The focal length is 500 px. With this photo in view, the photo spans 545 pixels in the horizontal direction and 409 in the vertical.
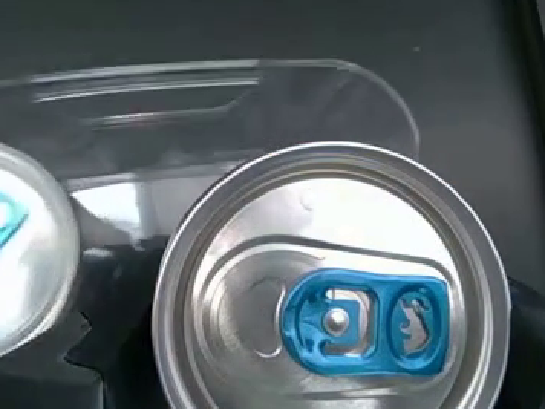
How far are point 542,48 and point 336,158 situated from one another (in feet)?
0.928

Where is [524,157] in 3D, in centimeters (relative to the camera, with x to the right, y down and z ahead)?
(14.8, -2.8, 29.7)

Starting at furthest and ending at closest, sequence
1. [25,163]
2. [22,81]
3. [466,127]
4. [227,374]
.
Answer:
[466,127], [22,81], [25,163], [227,374]

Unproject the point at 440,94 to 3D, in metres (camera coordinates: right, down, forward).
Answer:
(0.097, -0.064, 0.290)

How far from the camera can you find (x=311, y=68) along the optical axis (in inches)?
10.77

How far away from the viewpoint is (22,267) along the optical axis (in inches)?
4.01

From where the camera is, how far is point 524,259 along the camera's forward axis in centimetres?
29.0

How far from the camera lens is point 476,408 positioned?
0.071 metres

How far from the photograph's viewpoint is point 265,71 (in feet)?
0.877

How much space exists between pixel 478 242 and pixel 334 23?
0.231 m

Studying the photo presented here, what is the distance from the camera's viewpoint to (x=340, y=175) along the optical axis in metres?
0.077

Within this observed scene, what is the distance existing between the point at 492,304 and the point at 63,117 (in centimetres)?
22.3

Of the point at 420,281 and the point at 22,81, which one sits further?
the point at 22,81

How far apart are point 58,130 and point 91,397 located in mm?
211

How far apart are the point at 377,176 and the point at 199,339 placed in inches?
1.42

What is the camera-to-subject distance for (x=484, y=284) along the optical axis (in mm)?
75

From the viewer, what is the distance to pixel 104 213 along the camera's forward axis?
239mm

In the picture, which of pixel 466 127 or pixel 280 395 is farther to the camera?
pixel 466 127

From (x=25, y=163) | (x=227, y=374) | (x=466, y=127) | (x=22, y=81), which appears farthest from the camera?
(x=466, y=127)

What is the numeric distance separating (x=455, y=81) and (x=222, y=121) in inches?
5.55

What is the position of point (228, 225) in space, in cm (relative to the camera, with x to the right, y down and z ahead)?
(-0.7, 0.3, 7.4)

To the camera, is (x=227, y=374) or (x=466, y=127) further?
(x=466, y=127)

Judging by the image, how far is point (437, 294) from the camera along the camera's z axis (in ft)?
0.247
